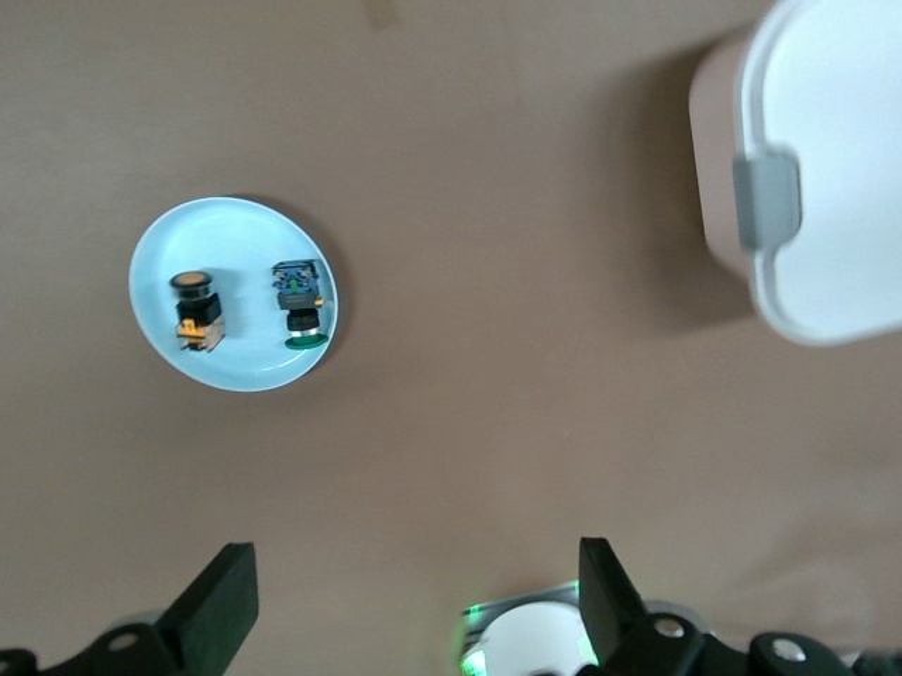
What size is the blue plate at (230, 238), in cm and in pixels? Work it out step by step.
Physical span ≈ 18.6 cm
Edge pixels: (158, 218), (310, 370)
Span in the image = √((310 - 158)² + (370 - 218)²) = 215 px
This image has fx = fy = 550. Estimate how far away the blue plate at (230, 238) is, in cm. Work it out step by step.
Distance from the camera = focal length · physical span / span in the image = 550 · 18.6 / 215 = 47.6 cm
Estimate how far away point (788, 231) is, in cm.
35.3
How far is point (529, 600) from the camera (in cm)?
67.7
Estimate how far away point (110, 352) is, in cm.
52.7
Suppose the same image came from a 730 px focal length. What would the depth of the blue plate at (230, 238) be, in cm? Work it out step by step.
Distance from the camera = focal length · physical span / span in the image = 730 · 18.6 / 215 = 63.2 cm
